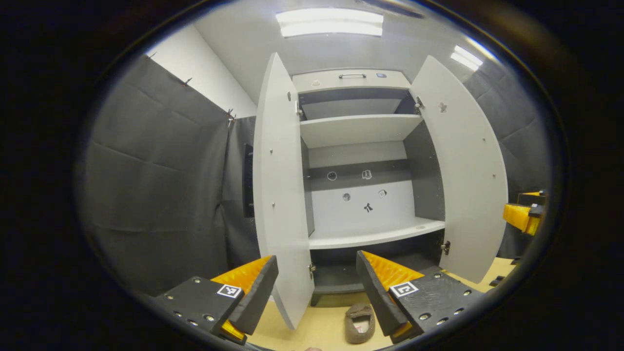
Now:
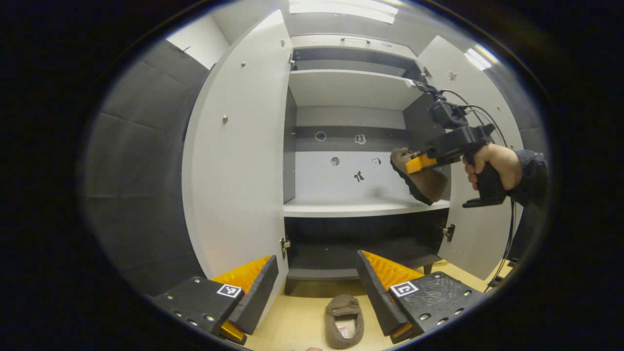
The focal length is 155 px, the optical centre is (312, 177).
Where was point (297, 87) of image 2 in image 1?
[307, 134]
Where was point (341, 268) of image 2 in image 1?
[357, 284]
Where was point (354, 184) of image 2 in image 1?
[364, 215]
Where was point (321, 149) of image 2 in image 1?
[333, 187]
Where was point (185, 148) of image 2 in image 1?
[257, 228]
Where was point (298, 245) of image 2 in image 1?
[321, 268]
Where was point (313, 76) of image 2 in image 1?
[320, 125]
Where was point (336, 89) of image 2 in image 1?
[341, 133]
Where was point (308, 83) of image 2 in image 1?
[316, 130]
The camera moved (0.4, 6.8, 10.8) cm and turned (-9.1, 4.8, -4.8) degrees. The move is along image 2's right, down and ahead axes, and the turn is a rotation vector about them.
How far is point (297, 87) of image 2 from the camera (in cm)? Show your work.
In image 1: (307, 134)
Lens distortion: too large to triangulate
Estimated depth ~ 48.0 cm
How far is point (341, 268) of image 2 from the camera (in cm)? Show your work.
In image 1: (357, 284)
Lens distortion: too large to triangulate
Estimated depth ~ 34.7 cm
